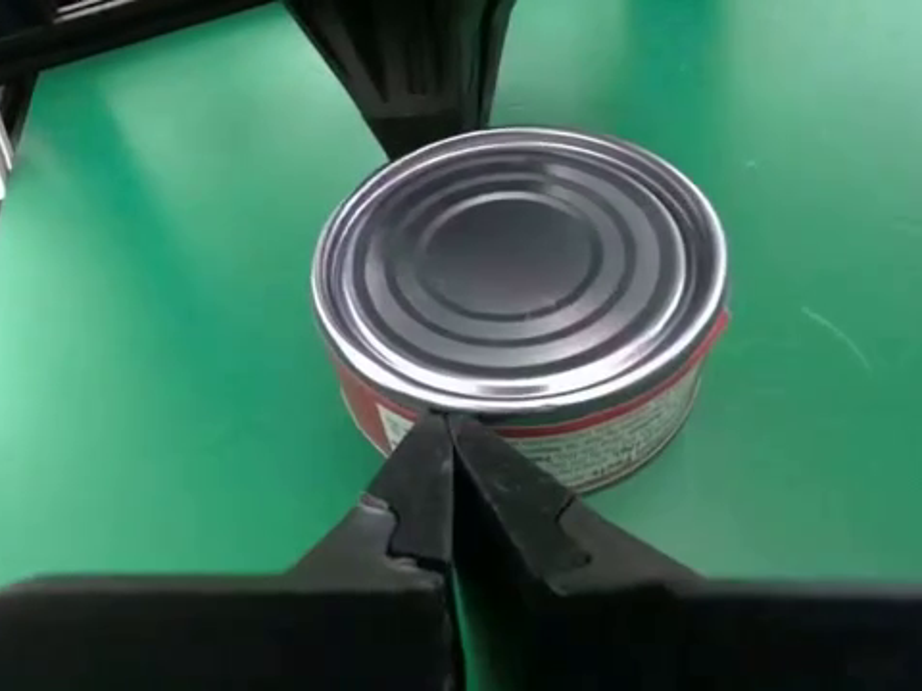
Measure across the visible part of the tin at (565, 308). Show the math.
True size ≈ 7.8 cm
Edges: (316, 258), (713, 338)
Apparent size = √((713 - 316)² + (338 - 258)²) = 405 px
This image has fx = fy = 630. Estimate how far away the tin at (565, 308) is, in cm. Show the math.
Depth = focal length × true size / apparent size = 630 × 7.8 / 405 = 12.1 cm
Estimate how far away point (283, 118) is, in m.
0.267
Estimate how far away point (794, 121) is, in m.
0.203
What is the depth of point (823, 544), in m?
0.121
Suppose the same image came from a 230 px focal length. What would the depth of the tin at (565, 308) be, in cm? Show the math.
Depth = focal length × true size / apparent size = 230 × 7.8 / 405 = 4.4 cm
